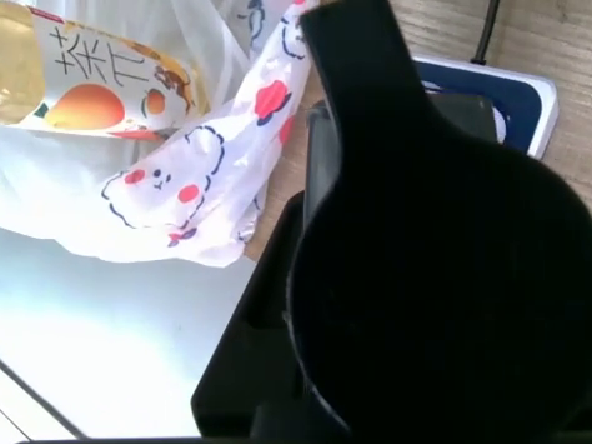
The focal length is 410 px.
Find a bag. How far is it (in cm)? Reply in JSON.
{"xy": [135, 201], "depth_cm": 27.7}
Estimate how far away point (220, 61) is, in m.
0.312
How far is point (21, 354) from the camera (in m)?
1.664
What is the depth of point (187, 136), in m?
0.267
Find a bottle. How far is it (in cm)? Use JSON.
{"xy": [43, 74], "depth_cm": 22.1}
